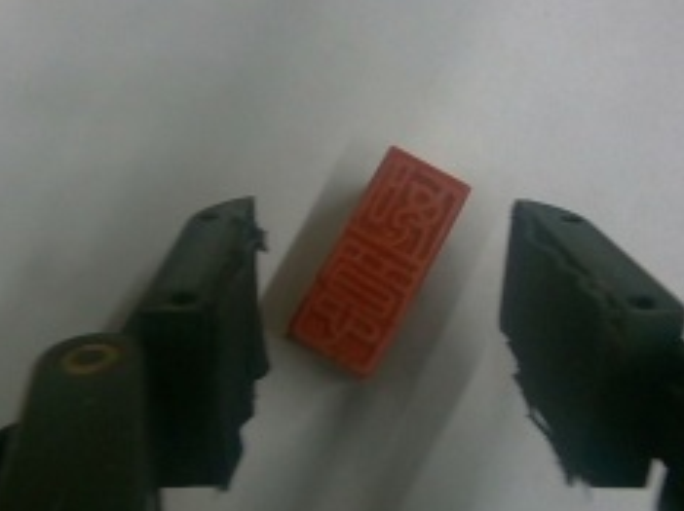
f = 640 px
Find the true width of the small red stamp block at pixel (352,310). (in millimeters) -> 15 mm.
